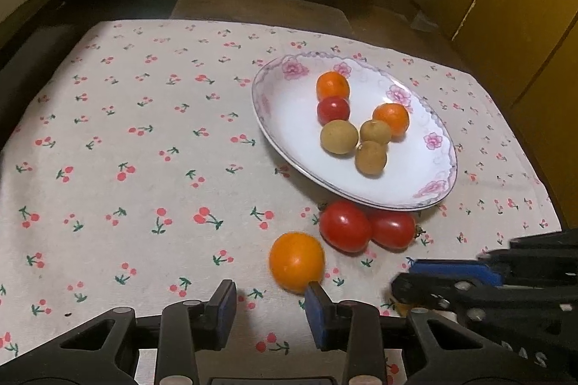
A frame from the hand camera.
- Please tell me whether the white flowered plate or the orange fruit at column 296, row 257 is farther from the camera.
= white flowered plate
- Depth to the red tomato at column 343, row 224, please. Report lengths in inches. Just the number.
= 7.8
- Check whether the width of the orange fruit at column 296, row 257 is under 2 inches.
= yes
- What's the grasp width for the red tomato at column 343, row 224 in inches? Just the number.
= 1.4
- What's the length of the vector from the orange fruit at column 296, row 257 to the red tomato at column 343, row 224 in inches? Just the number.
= 1.7
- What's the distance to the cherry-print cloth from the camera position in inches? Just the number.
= 8.1
